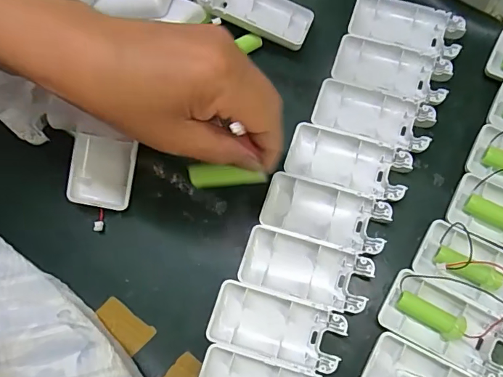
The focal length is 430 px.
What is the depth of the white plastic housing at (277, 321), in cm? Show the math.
Edges: (210, 317), (340, 359)
Physical span ≈ 9.9 cm
Apparent span = √((340 - 210)² + (359 - 317)²) = 137 px
Depth = focal length · physical span / apparent span = 430 · 9.9 / 137 = 31.1 cm
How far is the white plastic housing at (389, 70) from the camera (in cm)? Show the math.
Edges: (334, 60), (448, 90)
Physical span ≈ 9.9 cm
Apparent span = √((448 - 334)² + (90 - 60)²) = 118 px
Depth = focal length · physical span / apparent span = 430 · 9.9 / 118 = 36.1 cm
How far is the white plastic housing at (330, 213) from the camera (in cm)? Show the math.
Edges: (263, 202), (386, 240)
Physical span ≈ 10.0 cm
Apparent span = √((386 - 263)² + (240 - 202)²) = 129 px
Depth = focal length · physical span / apparent span = 430 · 10.0 / 129 = 33.3 cm
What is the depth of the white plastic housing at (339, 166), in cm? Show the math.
Edges: (287, 153), (407, 188)
Physical span ≈ 9.9 cm
Apparent span = √((407 - 287)² + (188 - 153)²) = 125 px
Depth = focal length · physical span / apparent span = 430 · 9.9 / 125 = 34.1 cm
